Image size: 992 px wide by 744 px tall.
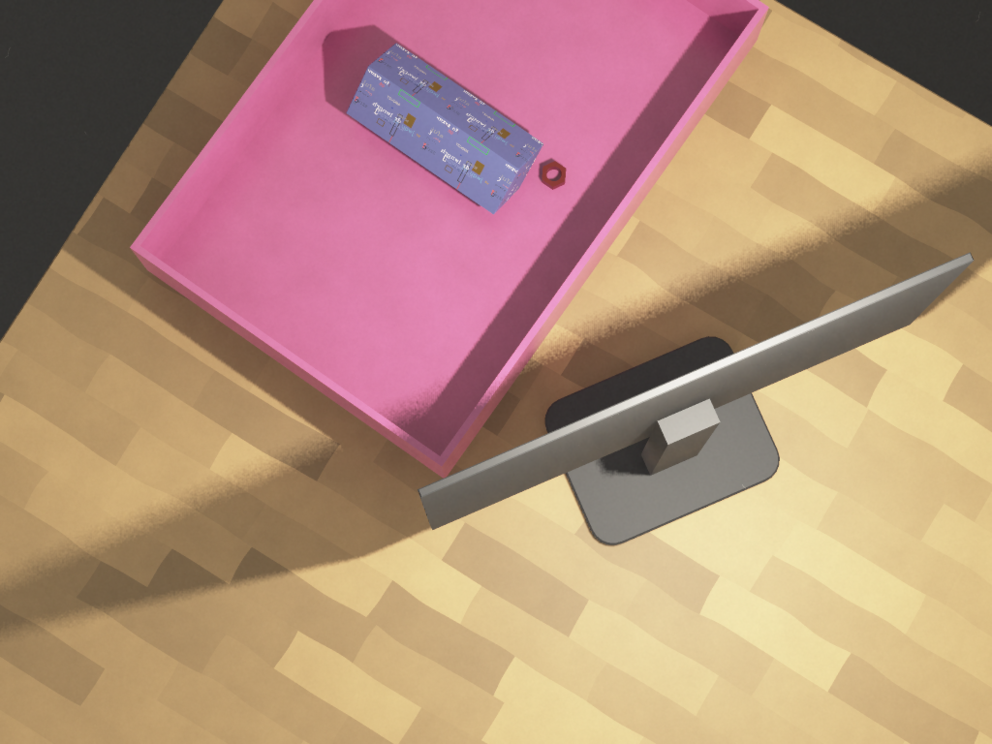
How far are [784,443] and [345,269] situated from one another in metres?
0.51

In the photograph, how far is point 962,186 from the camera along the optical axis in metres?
2.55

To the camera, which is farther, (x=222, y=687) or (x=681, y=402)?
(x=222, y=687)

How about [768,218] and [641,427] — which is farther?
[768,218]

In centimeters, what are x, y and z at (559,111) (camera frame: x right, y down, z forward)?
(7.0, -28.8, 256.0)

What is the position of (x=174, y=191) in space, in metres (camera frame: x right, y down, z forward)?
(-0.337, -0.190, 2.428)

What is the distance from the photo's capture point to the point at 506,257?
2.54 metres

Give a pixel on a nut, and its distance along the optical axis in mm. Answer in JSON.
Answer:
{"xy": [557, 168], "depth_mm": 2539}

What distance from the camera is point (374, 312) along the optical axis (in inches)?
99.45

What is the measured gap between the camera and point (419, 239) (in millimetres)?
2538

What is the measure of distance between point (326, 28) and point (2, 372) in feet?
1.70

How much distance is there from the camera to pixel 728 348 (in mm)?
2511

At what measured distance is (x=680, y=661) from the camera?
246.9cm

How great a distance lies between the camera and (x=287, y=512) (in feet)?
8.19

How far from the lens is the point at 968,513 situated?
8.178 feet

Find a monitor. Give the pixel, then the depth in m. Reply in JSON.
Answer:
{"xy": [676, 422], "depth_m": 2.227}

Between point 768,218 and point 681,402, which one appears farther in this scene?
point 768,218

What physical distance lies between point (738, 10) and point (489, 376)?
47.9 cm

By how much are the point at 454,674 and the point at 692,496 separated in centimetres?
31.8
